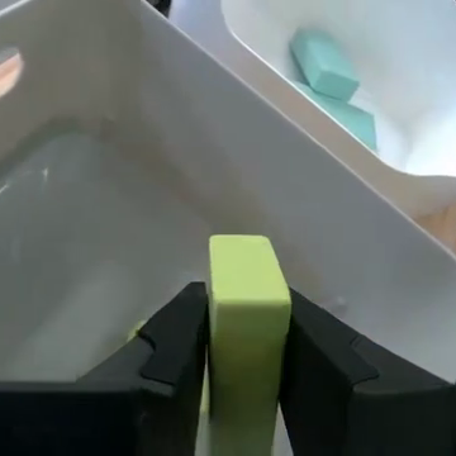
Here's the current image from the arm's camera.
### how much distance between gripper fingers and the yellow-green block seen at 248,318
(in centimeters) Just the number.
3

